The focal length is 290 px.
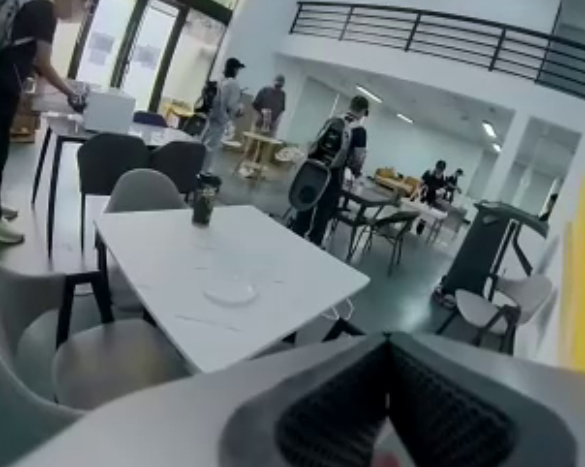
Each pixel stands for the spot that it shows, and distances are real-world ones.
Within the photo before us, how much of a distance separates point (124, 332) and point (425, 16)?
5.28m

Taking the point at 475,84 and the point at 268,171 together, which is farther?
the point at 268,171

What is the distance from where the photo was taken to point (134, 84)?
4.76m

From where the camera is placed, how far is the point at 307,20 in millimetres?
5182

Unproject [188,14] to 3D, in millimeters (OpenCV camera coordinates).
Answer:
(-2136, -3825, 4602)

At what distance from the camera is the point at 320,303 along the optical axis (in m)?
0.86

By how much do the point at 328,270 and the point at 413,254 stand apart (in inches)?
114.60

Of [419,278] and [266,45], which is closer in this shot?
[419,278]

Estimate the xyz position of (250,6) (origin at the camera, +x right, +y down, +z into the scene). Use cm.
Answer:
(-106.6, -426.5, 482.4)

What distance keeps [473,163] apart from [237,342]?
20.935 feet

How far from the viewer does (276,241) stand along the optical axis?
116.6cm

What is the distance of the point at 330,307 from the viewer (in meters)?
0.86

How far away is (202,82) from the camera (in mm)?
5485

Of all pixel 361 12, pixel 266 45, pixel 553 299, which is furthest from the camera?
pixel 266 45

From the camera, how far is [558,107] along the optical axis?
248.1cm

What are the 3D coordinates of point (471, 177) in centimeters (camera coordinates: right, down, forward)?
(379.5, -116.0, 538.3)

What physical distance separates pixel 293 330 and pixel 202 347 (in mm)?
223

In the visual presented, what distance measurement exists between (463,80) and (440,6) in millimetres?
1492

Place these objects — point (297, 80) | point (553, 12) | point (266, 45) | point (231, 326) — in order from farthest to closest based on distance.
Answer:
point (297, 80), point (266, 45), point (553, 12), point (231, 326)

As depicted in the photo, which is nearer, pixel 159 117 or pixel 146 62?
pixel 159 117

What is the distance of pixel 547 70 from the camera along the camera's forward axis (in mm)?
2550

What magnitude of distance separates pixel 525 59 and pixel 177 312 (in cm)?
472.0

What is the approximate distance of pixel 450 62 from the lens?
3.38m
